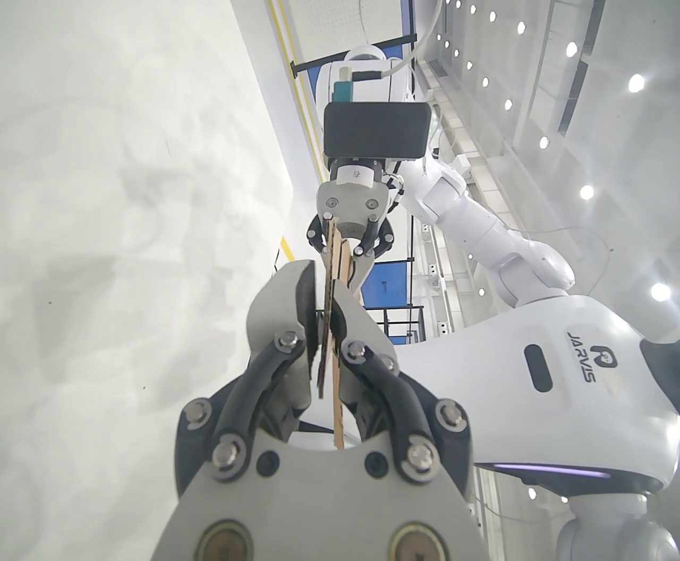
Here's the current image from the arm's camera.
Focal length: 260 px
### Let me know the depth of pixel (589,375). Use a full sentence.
In camera coordinates, pixel (589,375) has a depth of 0.300 metres.

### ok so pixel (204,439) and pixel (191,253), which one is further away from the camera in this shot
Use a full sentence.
As for pixel (204,439) and pixel (191,253), the farther away is pixel (191,253).

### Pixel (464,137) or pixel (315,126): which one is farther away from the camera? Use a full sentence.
Depth comparison of pixel (464,137) and pixel (315,126): the farther is pixel (464,137).

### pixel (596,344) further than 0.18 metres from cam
Yes

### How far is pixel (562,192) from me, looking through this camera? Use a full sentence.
The depth of pixel (562,192) is 3.863 metres.

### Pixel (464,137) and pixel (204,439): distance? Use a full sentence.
Measured in 3D, the distance from pixel (464,137) to pixel (204,439) is 7.215 metres.

